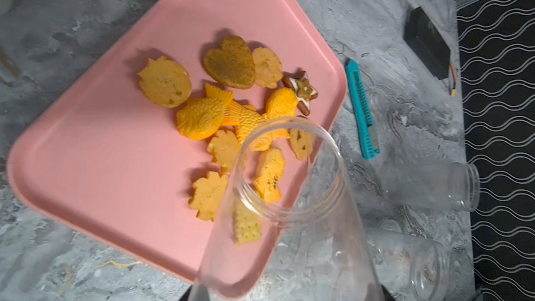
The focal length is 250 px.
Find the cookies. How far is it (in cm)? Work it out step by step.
Location: (203, 118)
Opposite edges: (183, 135), (226, 90)
Span in pixels = sqrt((226 - 183)**2 + (135 - 90)**2) = 62 px
True span ~ 5.8 cm
Depth = focal length * true span / span in pixels = 250 * 5.8 / 62 = 23.4 cm
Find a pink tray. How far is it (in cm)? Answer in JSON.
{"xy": [98, 149], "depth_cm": 19.5}
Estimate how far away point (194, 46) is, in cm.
24.5
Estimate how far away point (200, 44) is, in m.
0.249
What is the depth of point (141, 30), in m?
0.216
